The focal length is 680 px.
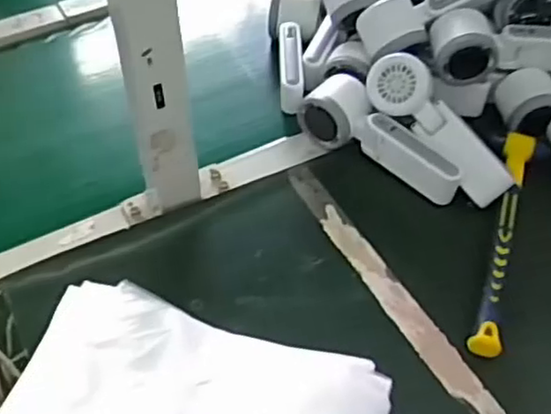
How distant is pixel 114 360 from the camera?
0.459 m

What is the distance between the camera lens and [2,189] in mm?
688

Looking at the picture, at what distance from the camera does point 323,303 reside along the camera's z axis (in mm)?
565

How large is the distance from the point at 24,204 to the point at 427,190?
0.397m

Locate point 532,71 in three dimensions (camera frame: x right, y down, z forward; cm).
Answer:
(25.1, -13.1, 66.8)

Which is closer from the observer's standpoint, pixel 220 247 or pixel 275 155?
pixel 220 247

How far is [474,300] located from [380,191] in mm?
154

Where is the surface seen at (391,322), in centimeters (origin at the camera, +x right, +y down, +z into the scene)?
(9.4, 9.4, 55.6)

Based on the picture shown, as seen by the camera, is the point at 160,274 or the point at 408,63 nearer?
the point at 160,274

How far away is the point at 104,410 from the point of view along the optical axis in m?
0.440

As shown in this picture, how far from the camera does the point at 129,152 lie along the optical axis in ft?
2.172

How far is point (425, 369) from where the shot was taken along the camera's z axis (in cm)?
53.5

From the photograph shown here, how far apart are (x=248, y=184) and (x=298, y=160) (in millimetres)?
60

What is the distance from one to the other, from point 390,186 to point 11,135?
0.389m

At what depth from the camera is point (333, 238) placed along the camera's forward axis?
610 mm

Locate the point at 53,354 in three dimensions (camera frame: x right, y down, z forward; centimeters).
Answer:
(-15.0, 10.0, 45.9)

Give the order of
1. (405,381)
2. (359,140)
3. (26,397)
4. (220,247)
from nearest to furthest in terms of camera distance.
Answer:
(26,397)
(405,381)
(220,247)
(359,140)

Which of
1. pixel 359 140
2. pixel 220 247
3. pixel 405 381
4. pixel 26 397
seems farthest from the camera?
pixel 359 140

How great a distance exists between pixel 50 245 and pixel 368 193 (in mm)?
300

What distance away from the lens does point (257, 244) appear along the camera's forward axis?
601 millimetres

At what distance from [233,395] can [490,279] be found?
24.4cm

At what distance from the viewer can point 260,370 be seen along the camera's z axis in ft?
1.516
